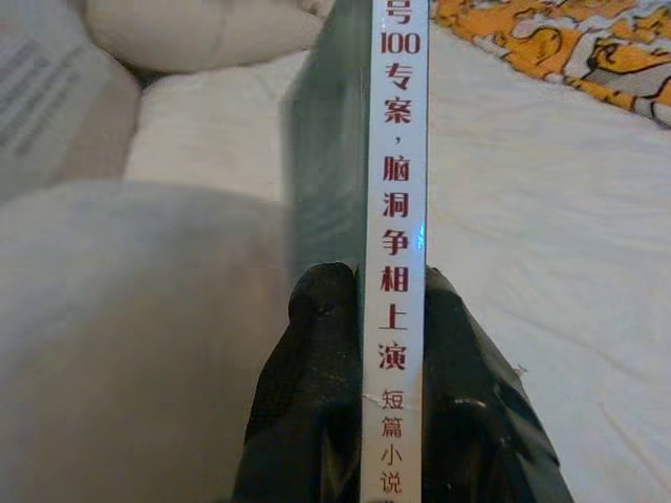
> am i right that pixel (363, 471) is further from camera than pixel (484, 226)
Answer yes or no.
No.
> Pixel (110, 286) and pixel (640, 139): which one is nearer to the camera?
Pixel (110, 286).
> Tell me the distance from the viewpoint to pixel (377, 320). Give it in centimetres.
6.7 centimetres.
